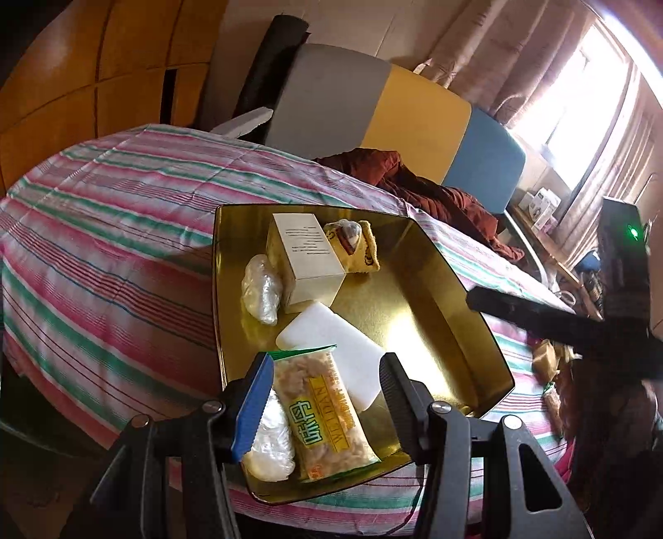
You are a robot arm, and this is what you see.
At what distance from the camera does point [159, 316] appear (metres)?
0.203 m
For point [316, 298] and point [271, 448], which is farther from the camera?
point [316, 298]
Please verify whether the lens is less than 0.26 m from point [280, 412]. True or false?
true
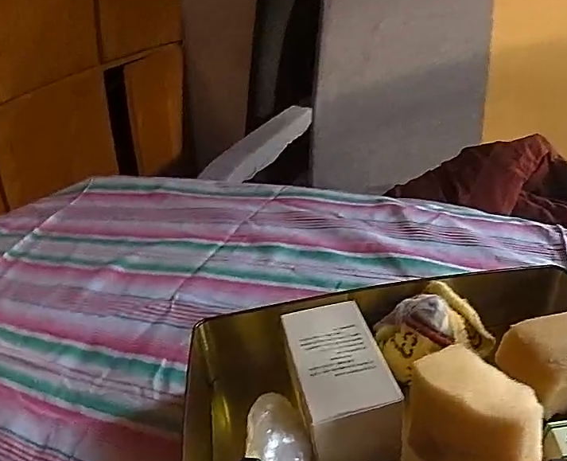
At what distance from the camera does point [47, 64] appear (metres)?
0.938 m
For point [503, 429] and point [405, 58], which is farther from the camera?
point [405, 58]
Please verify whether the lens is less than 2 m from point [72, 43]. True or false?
true
